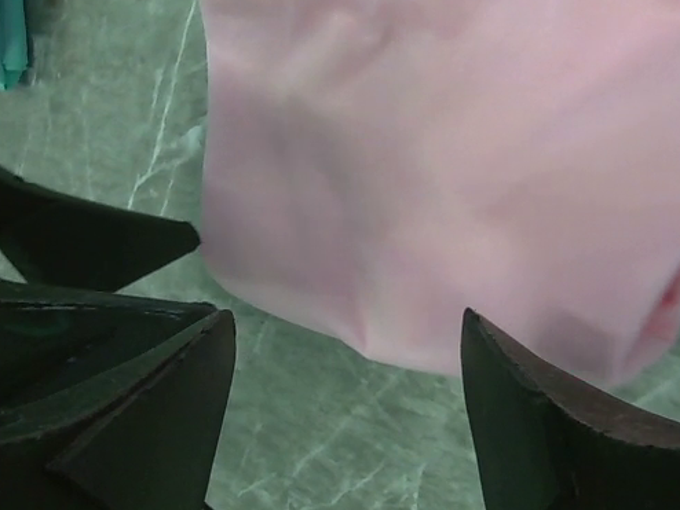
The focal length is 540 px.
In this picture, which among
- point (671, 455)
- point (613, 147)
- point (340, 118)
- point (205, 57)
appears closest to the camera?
point (671, 455)

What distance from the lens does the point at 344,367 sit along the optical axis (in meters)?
0.289

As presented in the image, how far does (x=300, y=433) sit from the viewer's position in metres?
0.322

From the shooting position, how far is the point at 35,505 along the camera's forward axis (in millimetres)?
62

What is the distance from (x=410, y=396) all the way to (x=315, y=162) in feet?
0.403

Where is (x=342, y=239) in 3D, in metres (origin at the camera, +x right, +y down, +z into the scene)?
(0.001, -0.007, 0.251)

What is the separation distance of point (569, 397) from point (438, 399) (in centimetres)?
18.0

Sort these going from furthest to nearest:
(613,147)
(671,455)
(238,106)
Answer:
(238,106) > (613,147) > (671,455)

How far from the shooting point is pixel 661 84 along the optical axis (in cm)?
16.3

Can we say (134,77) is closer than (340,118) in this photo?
No

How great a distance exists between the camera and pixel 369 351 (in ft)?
0.797

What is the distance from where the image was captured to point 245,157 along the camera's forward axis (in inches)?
10.86

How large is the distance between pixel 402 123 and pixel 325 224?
0.061m

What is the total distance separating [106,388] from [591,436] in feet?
0.244

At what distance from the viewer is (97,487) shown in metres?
0.075

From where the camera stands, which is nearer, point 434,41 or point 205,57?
point 434,41

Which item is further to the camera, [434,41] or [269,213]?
[269,213]

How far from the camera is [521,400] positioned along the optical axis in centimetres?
8.6

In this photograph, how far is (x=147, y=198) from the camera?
0.356 m

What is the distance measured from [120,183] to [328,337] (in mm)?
187

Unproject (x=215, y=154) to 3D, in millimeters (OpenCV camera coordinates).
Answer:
(-65, -53, 288)

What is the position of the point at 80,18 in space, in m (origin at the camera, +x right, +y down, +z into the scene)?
(-0.167, -0.153, 0.355)

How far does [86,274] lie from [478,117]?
0.634ft
